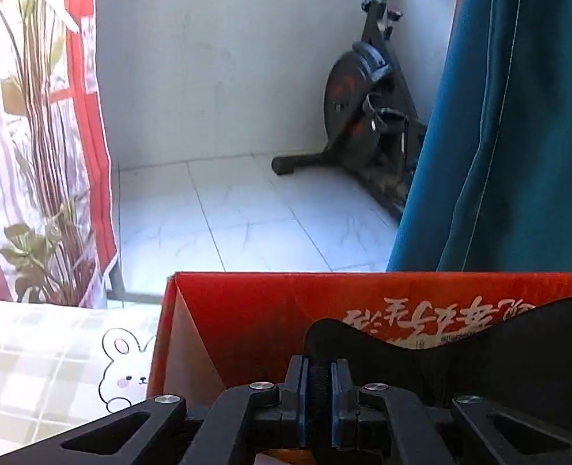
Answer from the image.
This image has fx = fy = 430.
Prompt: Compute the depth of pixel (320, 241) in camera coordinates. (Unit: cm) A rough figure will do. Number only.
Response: 139

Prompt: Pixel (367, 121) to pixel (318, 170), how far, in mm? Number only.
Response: 401

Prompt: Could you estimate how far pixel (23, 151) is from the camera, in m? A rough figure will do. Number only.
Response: 0.53

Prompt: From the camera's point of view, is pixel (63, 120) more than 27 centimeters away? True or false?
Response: true

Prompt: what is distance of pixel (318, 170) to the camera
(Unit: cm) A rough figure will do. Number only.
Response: 182

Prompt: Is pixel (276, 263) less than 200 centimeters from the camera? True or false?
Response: true

